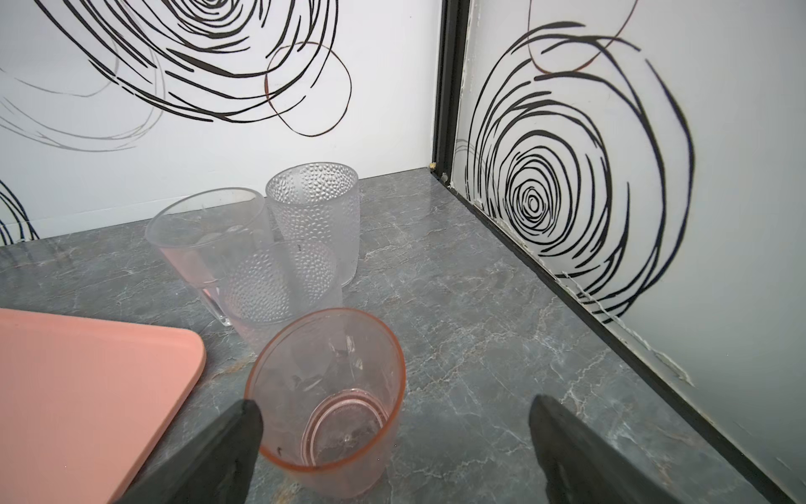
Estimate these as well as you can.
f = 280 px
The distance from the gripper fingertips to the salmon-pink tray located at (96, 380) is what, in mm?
262 mm
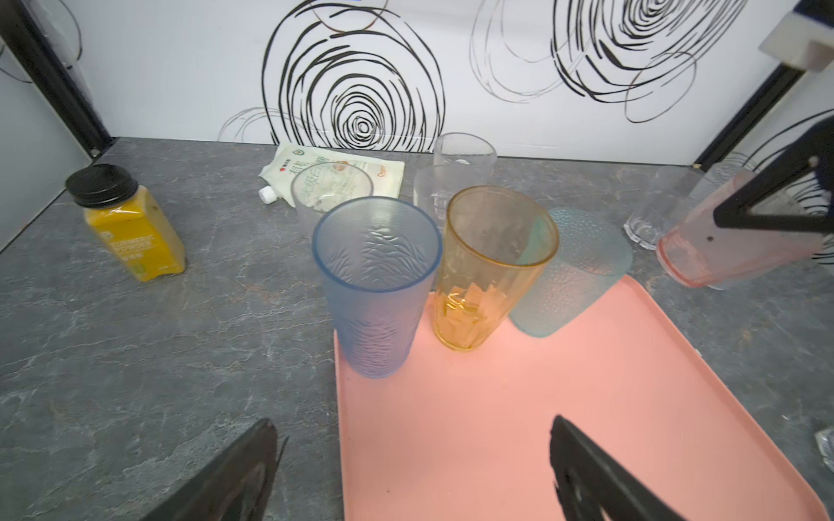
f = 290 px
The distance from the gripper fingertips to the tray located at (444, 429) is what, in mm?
181 mm
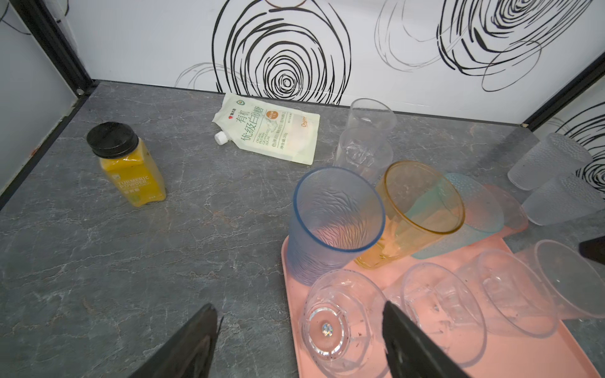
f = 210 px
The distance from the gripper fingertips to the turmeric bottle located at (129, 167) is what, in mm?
262 mm
